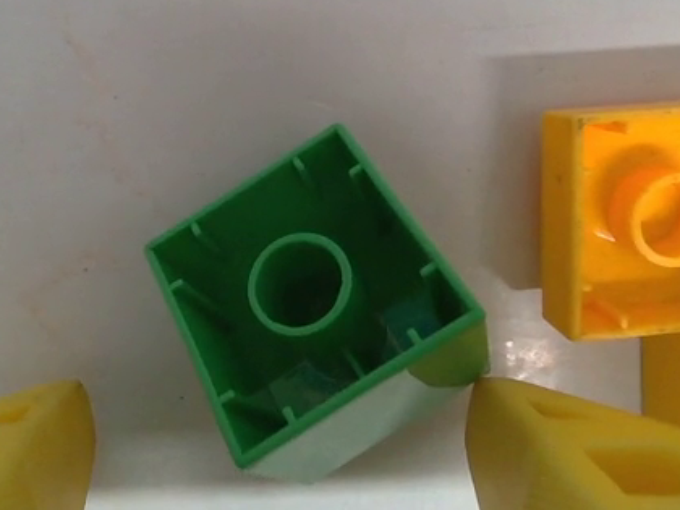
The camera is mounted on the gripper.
Operator: A vertical line sweeps across the photo from left to right. Which does it reach last, the orange lego at x=661, y=196 or the green brick at x=329, y=329?
A) the green brick B) the orange lego
Robot: B
Operator: Which piece, right or left, would the green brick at x=329, y=329 land in if the picture were sliced top to bottom at a point between the green brick at x=329, y=329 and the orange lego at x=661, y=196?
A) right B) left
Robot: B
